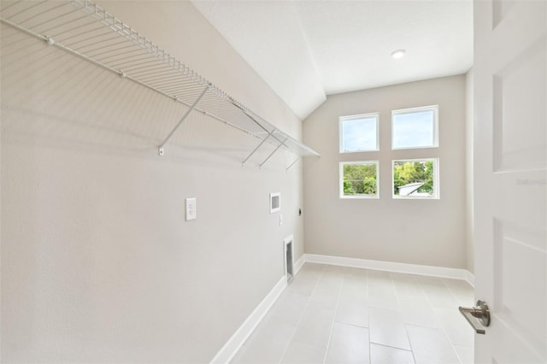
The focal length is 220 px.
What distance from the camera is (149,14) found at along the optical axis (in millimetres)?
1047

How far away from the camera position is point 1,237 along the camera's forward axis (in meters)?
0.61

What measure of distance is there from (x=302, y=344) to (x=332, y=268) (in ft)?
5.78

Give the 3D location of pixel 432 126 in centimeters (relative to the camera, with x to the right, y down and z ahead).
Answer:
(229, -80, 315)

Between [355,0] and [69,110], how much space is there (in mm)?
2029

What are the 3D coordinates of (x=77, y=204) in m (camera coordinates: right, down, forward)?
(-0.70, 0.08, 0.78)

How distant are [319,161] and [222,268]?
2.56 metres

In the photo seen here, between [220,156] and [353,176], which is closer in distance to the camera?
[220,156]

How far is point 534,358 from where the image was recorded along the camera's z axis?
0.51 metres

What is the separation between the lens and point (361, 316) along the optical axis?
7.18ft

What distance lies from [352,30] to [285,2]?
2.46ft

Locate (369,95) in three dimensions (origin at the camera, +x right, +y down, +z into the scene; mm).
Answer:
(1484, -1339, 3391)

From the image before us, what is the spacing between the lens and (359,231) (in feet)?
11.4

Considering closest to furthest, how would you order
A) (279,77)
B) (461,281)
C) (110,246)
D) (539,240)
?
1. (539,240)
2. (110,246)
3. (279,77)
4. (461,281)

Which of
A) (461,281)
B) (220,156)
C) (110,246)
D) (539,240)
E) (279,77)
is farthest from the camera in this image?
(461,281)

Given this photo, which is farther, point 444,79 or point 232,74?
point 444,79

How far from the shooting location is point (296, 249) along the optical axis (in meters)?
3.35

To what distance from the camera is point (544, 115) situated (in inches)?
19.5

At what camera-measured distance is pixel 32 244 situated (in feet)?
2.19

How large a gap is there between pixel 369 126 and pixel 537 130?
10.4ft

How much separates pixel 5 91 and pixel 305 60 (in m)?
2.38

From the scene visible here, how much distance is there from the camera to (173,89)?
115 centimetres

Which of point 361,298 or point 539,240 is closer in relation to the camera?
point 539,240
